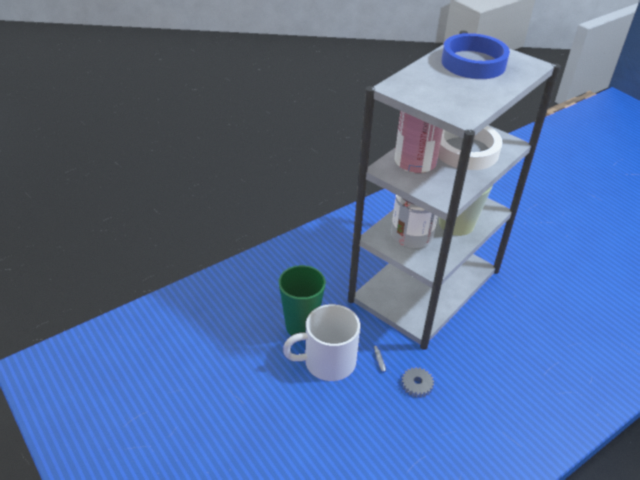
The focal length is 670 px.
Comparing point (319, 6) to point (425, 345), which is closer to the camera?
point (425, 345)

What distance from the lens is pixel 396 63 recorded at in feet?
10.790

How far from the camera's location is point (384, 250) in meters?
1.047

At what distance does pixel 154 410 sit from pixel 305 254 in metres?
0.407

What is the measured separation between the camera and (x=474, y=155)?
971 mm

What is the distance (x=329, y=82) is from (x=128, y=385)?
7.685 ft

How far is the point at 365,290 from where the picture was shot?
1.167 metres

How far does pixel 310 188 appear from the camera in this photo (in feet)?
8.291

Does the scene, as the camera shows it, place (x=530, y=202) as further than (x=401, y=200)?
Yes

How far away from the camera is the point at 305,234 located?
1.289 meters

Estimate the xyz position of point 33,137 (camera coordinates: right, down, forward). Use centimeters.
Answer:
(-117.0, -41.8, 272.1)

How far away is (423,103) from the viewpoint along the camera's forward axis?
86.1cm

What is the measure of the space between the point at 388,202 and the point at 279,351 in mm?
441

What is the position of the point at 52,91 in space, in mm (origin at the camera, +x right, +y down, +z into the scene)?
(-1201, -667, 2993)

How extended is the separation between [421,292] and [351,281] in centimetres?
13.4

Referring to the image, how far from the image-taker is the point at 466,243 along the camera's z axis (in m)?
1.065

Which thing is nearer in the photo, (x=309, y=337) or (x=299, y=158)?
(x=309, y=337)

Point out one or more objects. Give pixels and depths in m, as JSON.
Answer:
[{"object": "cup", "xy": [301, 287], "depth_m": 1.095}, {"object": "mug", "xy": [329, 331], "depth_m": 1.079}]
